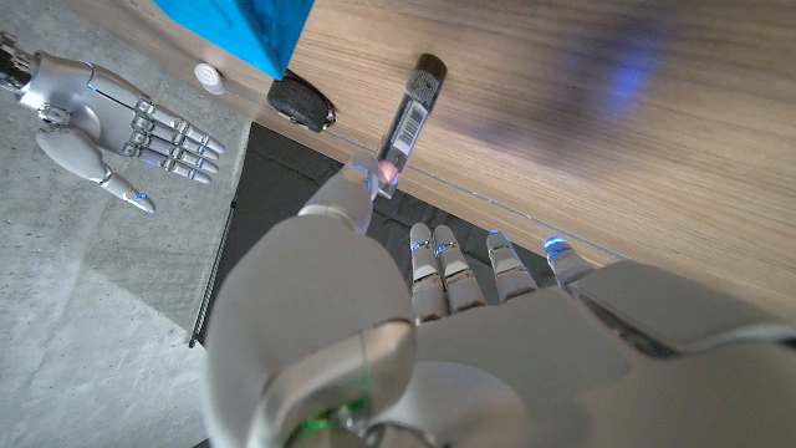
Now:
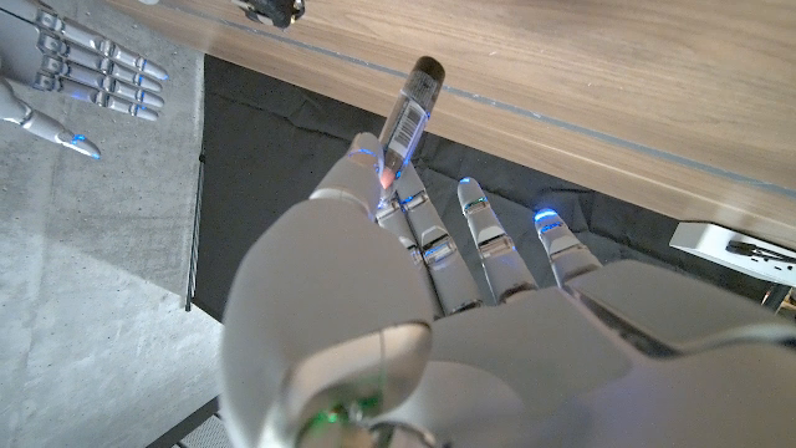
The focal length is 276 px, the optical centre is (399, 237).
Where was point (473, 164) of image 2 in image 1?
[479, 239]
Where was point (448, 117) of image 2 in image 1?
[452, 201]
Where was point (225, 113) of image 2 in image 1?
[260, 169]
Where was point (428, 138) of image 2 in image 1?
[438, 212]
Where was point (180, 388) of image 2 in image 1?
[166, 429]
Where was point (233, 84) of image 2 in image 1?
[272, 146]
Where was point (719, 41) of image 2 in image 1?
[654, 203]
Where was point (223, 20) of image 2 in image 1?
[269, 106]
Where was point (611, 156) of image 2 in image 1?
[599, 258]
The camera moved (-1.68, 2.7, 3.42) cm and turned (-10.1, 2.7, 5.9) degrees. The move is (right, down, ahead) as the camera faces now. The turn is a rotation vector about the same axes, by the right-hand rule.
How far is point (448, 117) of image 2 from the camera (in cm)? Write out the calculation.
Same point in image 1: (452, 201)
Lens distortion: small, but non-square pixels can throw off triangulation
Depth: about 46.2 cm
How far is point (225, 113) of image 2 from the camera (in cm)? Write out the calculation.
Same point in image 1: (260, 169)
Lens distortion: small, but non-square pixels can throw off triangulation
Depth: about 90.1 cm
